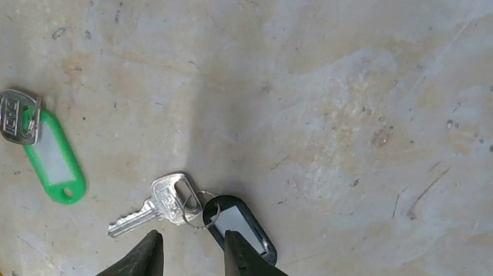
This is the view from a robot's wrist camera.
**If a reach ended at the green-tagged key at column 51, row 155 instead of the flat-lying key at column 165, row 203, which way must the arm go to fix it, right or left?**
Right

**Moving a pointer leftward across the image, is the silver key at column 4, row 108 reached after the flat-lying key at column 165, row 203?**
Yes

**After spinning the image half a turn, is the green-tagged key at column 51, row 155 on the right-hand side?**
Yes

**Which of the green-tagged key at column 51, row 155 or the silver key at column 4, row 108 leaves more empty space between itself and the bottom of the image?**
The silver key

